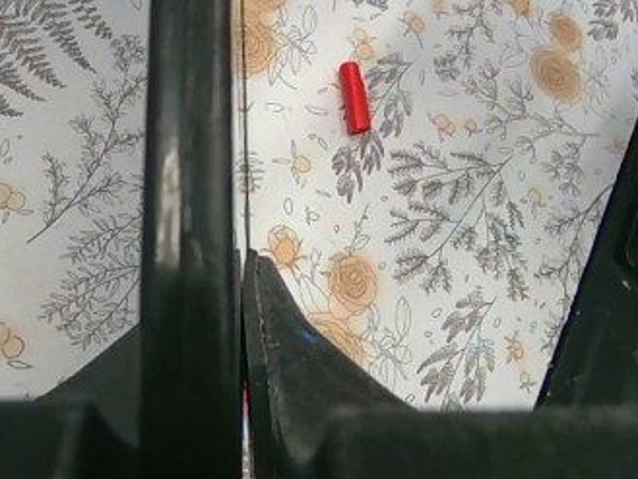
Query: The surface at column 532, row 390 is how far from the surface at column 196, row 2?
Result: 36.9cm
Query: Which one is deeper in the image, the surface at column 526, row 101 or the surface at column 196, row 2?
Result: The surface at column 526, row 101
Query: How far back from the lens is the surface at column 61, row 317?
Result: 31.0cm
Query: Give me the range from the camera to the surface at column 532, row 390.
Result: 40.7cm
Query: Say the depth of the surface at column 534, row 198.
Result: 45.4cm
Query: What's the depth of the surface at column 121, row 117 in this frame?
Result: 35.2cm
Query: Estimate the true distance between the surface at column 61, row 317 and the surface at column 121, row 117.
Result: 10.0cm
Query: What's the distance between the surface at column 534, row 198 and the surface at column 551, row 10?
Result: 15.1cm
